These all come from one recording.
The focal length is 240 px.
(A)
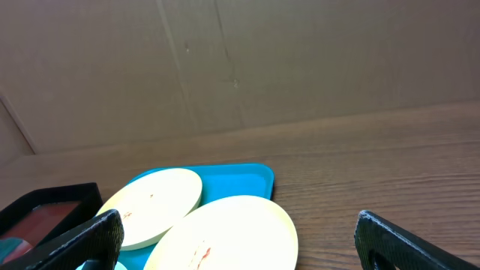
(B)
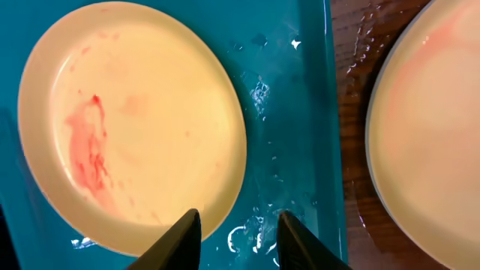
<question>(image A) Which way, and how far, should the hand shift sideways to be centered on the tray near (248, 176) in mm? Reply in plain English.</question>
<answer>Measured left/right from the fingertips, the tray near (248, 176) sits 16 mm to the right.</answer>
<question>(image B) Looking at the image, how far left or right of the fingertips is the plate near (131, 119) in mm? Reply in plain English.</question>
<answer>Laterally, the plate near (131, 119) lies away from the gripper tips by 83 mm to the left.</answer>
